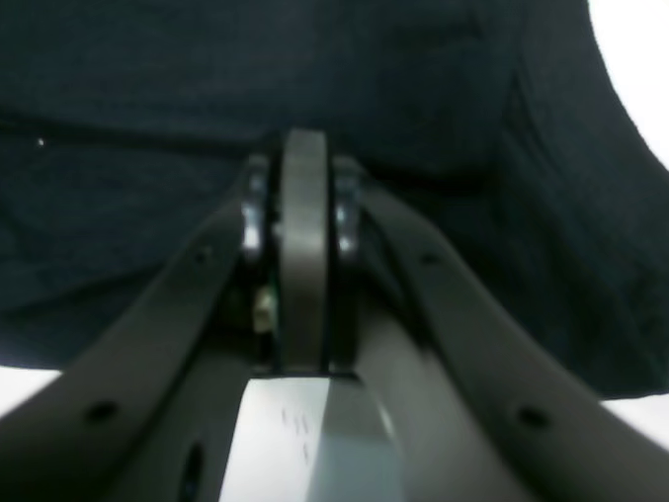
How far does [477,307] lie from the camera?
76mm

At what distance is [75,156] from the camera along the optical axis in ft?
0.624

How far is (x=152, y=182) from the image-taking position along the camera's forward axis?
18.9 centimetres

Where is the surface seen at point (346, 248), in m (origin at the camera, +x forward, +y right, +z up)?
(0.094, 0.002, 0.001)

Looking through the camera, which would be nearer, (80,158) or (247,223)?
(247,223)

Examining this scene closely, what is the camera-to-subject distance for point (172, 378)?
63mm

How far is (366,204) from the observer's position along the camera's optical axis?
97 mm

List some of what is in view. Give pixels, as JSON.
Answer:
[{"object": "T-shirt", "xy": [194, 12]}]

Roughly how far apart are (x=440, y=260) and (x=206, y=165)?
0.124 metres

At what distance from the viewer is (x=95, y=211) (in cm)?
19.0

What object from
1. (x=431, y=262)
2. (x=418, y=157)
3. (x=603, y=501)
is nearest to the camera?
(x=603, y=501)

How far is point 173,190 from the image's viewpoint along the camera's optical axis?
18.9 cm

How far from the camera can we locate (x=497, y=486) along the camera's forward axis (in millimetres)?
56

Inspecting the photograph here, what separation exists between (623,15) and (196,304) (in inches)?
7.31

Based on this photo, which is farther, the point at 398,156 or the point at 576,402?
the point at 398,156

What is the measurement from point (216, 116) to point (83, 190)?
56 millimetres

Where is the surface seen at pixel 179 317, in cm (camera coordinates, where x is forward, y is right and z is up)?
(7.3, -2.1, -0.9)
